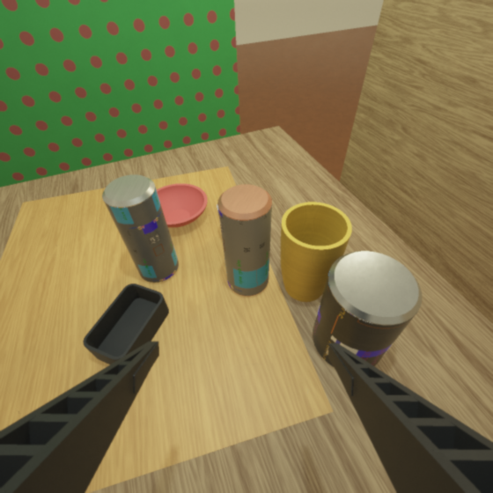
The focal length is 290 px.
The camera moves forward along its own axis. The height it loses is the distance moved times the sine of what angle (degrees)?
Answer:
47
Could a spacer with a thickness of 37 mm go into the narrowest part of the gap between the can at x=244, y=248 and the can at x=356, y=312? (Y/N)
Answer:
Y.
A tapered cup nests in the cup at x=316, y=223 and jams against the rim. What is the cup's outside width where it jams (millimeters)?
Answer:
61
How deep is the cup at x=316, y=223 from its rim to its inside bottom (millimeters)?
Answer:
98
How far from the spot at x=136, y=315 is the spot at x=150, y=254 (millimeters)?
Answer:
75
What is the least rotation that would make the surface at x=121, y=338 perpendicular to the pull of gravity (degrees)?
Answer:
0
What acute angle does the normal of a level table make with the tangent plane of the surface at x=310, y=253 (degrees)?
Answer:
0
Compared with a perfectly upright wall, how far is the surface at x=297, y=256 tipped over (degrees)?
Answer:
1
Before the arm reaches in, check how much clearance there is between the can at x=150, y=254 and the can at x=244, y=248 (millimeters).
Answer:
69
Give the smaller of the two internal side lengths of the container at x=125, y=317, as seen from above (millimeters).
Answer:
46
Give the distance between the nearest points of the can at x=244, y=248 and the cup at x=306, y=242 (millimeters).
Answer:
10
